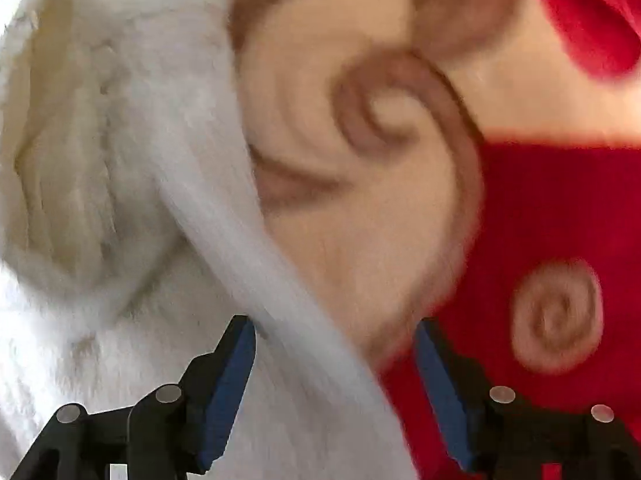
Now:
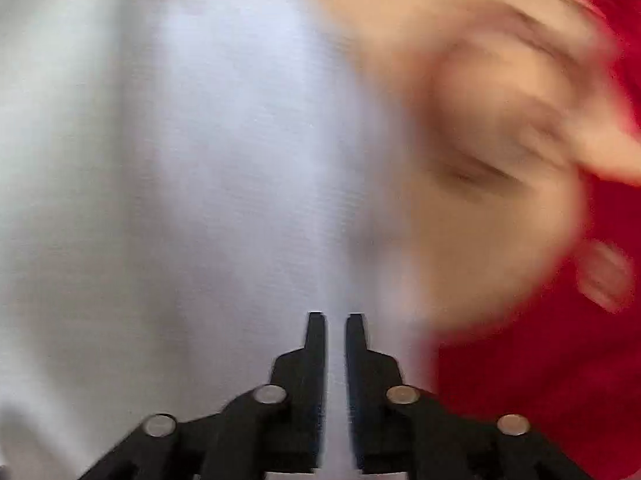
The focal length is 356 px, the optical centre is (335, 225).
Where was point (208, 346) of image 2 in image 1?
hidden
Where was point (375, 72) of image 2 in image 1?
[297, 5]
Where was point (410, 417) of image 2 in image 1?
on the gripper
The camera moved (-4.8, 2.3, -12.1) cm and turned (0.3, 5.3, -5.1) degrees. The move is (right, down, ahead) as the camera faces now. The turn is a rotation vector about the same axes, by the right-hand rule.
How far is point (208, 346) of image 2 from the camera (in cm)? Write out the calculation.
Same point in image 1: hidden, so can't triangulate
Estimated depth ≈ 24.9 cm
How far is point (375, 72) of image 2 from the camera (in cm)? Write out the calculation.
Same point in image 1: (297, 5)
Lens distortion: too large to triangulate
Estimated depth ≈ 24.1 cm
